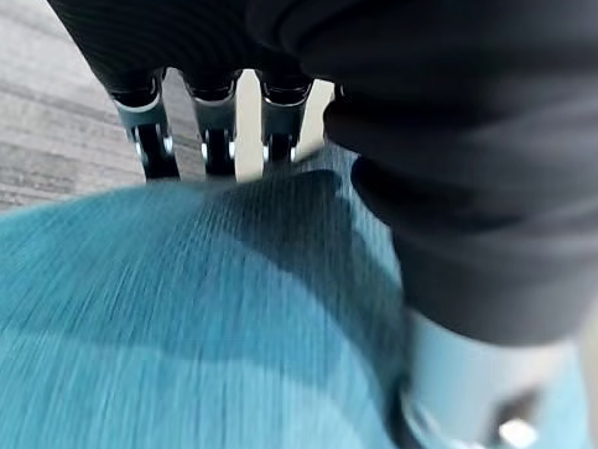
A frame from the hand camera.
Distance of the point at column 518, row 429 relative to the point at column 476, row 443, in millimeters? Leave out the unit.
9

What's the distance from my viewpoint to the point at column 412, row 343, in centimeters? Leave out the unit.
8.0

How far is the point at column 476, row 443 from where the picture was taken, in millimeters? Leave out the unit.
83

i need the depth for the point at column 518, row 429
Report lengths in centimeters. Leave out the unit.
7.8

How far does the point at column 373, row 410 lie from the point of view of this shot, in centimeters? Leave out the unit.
8.4

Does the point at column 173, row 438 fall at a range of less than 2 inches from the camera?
No

